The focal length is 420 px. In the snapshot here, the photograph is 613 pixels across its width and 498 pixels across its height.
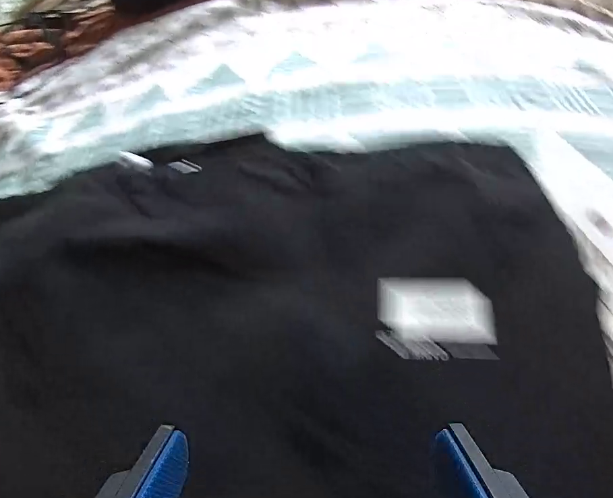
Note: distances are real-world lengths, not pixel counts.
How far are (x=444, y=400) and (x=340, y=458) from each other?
0.167 feet

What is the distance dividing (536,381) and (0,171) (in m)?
0.571

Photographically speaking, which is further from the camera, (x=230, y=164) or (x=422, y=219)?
(x=230, y=164)

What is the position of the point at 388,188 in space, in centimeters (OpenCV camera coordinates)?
(5.0, -3.8, 25.0)

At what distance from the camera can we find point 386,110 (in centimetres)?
31.6

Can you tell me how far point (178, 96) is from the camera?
1.302 ft

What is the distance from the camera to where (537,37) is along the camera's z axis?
379 millimetres

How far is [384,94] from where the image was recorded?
33.3 centimetres

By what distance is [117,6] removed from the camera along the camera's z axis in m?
0.585

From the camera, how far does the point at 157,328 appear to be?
8.47 inches

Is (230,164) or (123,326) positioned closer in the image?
(123,326)

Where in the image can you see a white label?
(438, 313)

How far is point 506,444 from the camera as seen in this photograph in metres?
0.145

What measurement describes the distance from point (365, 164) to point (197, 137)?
0.153m

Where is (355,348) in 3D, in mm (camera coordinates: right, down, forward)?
(23, 46, 187)

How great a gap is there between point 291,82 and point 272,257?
0.212 m

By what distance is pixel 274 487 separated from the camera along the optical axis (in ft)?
0.494

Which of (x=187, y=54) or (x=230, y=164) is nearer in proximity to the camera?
(x=230, y=164)
